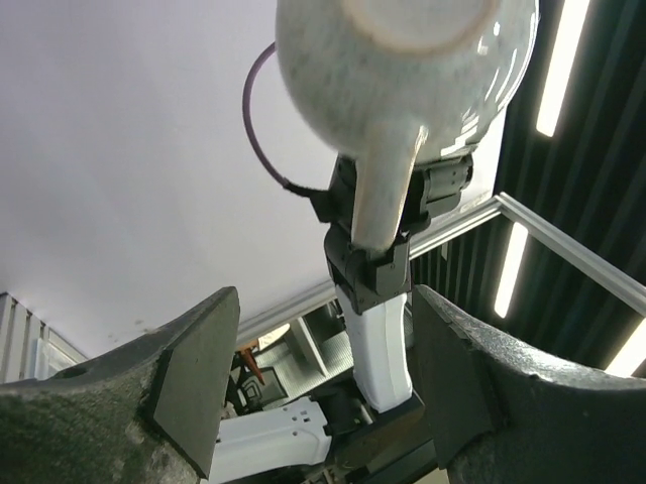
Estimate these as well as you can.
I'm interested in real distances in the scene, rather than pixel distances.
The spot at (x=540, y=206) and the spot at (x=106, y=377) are 3245 millimeters apart.
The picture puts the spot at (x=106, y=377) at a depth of 69 millimeters.
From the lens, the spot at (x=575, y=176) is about 2464 millimeters away.
